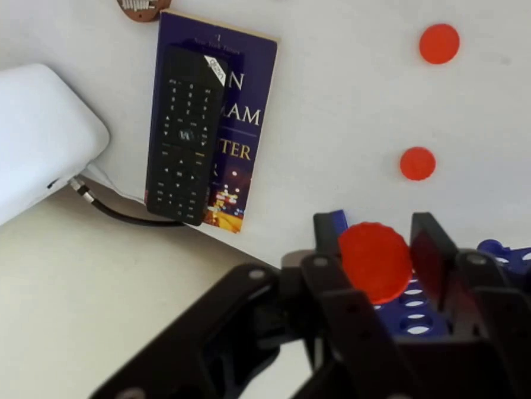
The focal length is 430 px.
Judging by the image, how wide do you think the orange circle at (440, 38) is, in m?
0.032 meters.

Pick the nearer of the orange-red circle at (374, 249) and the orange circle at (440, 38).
The orange-red circle.

